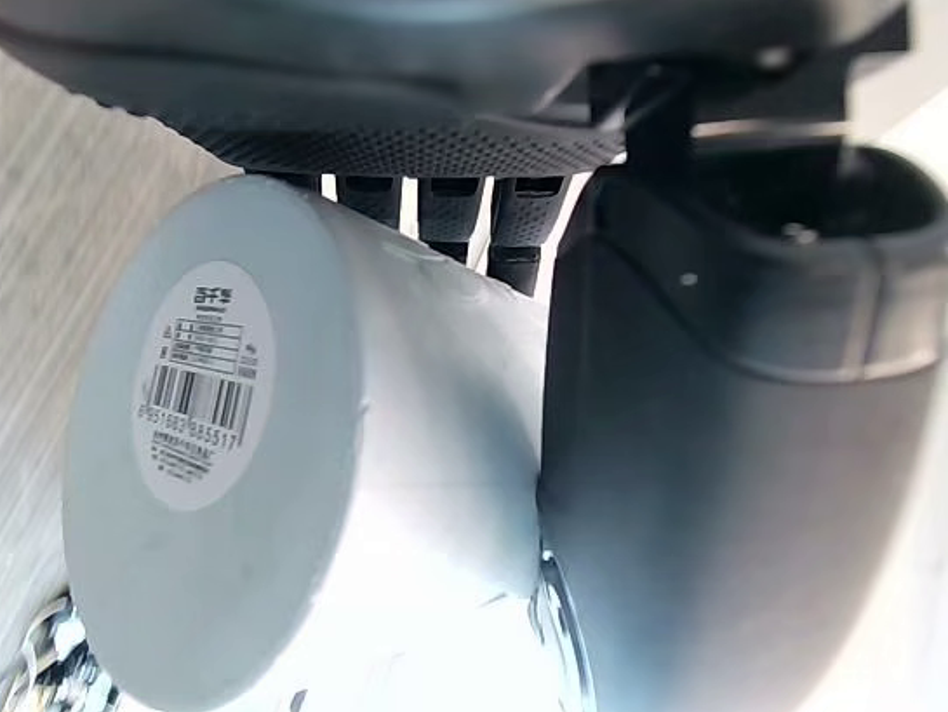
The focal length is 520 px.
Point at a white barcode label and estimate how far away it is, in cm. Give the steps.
Pixel: (207, 362)
Endpoints: (194, 508), (215, 264)
Size in the image = √((215 - 194)² + (508 - 264)²) = 245 px
Physical size ≈ 3.3 cm
Depth = focal length · physical size / size in the image = 520 · 3.3 / 245 = 7.0 cm
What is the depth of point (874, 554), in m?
0.047
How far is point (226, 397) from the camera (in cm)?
6.3
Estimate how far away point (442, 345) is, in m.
0.064
